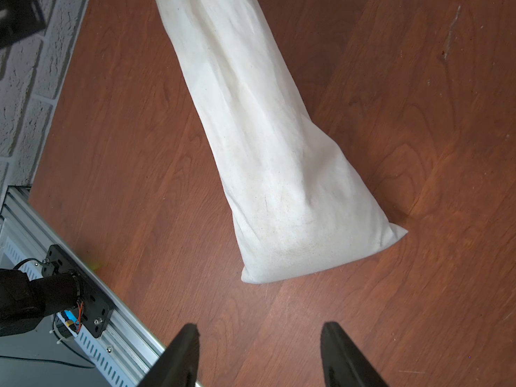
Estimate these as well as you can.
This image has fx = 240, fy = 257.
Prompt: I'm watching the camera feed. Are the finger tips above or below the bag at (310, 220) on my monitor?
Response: below

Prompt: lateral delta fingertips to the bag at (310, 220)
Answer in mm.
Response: right: 38mm

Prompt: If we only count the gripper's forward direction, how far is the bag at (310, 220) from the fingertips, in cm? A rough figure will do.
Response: about 10cm

